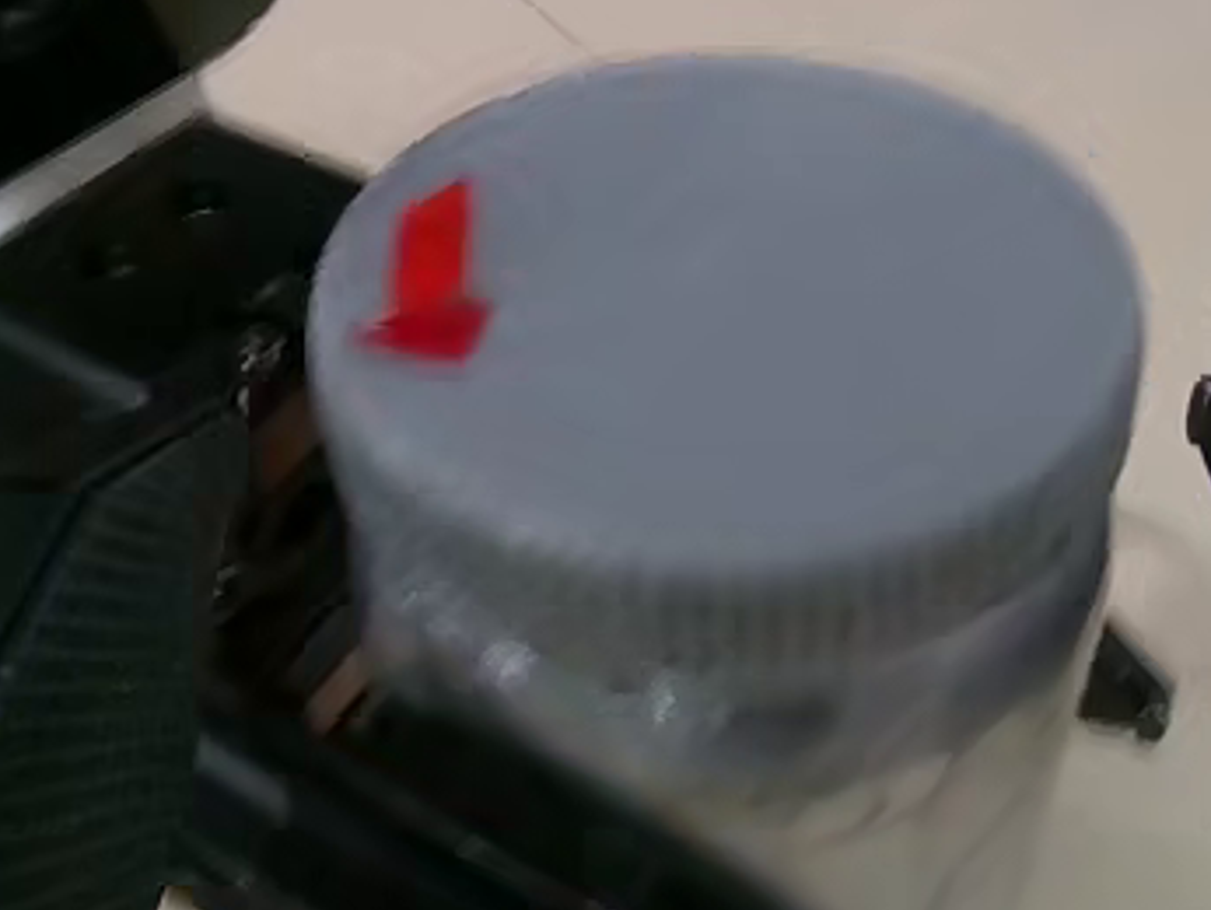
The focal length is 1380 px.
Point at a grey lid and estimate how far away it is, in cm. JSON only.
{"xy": [792, 397], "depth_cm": 7.8}
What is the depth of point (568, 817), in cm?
9.2
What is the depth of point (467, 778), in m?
0.094
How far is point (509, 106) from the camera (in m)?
0.113
